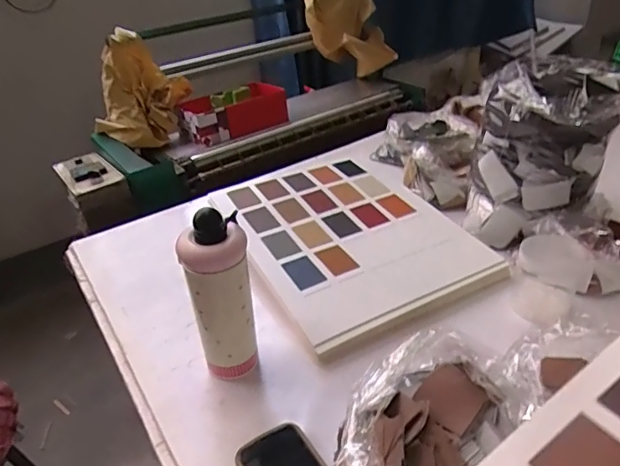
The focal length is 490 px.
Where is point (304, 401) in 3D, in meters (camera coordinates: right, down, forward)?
(-0.007, 0.212, 0.619)

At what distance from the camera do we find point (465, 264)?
0.78m

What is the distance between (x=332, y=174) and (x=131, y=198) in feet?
1.46

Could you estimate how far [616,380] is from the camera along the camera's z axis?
0.31 meters

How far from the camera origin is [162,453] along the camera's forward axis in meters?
0.58

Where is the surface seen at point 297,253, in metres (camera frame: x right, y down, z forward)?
(-0.020, 0.034, 0.801)

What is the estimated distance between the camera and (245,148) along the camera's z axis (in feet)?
4.11

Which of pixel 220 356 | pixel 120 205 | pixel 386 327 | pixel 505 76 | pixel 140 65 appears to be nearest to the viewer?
pixel 220 356

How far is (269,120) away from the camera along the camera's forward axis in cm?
133.7

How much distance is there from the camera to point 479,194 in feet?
2.83

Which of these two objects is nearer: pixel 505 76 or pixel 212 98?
pixel 505 76

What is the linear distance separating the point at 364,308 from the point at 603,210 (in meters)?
0.45

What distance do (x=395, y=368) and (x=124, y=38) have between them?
106.7 cm

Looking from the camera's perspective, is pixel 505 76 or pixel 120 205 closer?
pixel 505 76

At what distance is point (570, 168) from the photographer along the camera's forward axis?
751mm

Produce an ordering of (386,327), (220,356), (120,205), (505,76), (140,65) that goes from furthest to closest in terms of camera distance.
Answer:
(140,65), (120,205), (505,76), (386,327), (220,356)

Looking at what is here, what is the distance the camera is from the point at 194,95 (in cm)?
135.7

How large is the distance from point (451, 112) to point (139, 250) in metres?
0.81

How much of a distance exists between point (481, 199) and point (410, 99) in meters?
0.74

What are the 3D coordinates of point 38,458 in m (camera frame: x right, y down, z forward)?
(-0.772, 0.642, 1.391)

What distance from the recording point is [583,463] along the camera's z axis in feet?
0.95

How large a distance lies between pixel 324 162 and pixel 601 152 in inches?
20.26

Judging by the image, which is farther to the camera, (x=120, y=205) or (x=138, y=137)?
(x=138, y=137)
